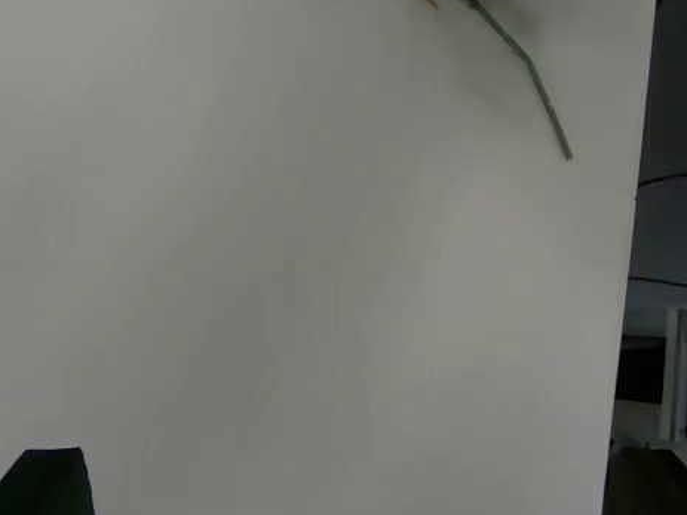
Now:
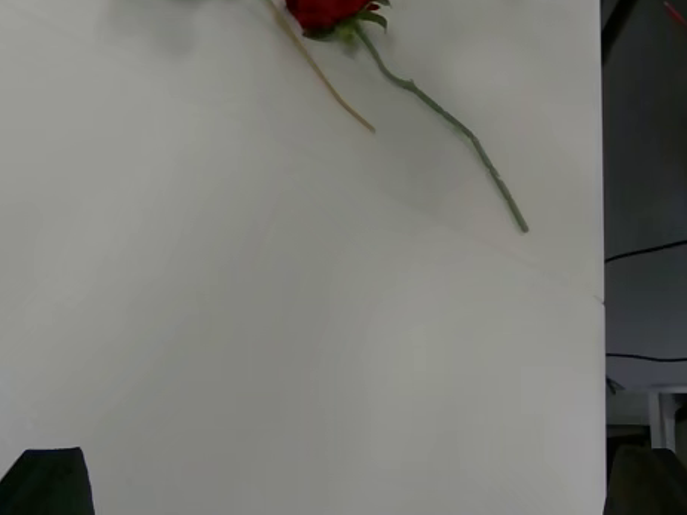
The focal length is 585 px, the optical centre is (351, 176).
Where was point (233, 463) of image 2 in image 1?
[287, 277]
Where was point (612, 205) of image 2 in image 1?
[652, 152]
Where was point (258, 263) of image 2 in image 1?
[317, 114]
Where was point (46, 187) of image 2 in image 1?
[131, 24]
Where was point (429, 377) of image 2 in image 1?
[466, 235]
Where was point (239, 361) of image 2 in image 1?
[296, 194]
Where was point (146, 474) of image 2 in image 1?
[212, 273]
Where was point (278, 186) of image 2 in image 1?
[338, 50]
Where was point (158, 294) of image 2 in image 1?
[226, 128]
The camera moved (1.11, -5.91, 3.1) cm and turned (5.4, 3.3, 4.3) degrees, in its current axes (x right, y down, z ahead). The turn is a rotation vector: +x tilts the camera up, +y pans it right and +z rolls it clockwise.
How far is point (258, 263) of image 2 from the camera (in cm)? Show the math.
Match in image 1: (317, 114)
Lens distortion: small
Corrected for the turn = (317, 114) rotated by (-5.4, -3.3, -4.3) degrees = (281, 173)
Shift in y = 173 - 263 = -90 px
Pixels from centre = 173 - 176 = -3 px
Depth = (focal length * move down - pixels from centre * move ahead) / shift = (585 * (-5.91) - (-3) * 3.1) / (-90) = (-3457.35 - (-9.3)) / (-90) = -3448.05 / (-90) = 38.3 cm
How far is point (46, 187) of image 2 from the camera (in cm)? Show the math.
Match in image 1: (131, 24)
Lens distortion: small
Corrected for the turn = (131, 24) rotated by (-5.4, -3.3, -4.3) degrees = (87, 97)
Shift in y = 97 - 187 = -90 px
Pixels from centre = 97 - 176 = -79 px
Depth = (focal length * move down - pixels from centre * move ahead) / shift = (585 * (-5.91) - (-79) * 3.1) / (-90) = (-3457.35 - (-244.9)) / (-90) = -3212.45 / (-90) = 35.7 cm
